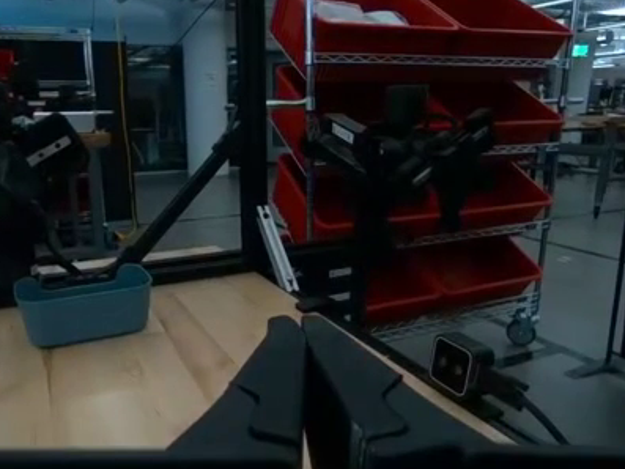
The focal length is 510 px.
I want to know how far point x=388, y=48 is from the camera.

1.67 m

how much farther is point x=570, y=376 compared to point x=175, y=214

1.38 m

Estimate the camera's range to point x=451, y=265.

2.10 m

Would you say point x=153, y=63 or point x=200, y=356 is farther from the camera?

Point x=153, y=63

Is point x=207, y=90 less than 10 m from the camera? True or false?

True

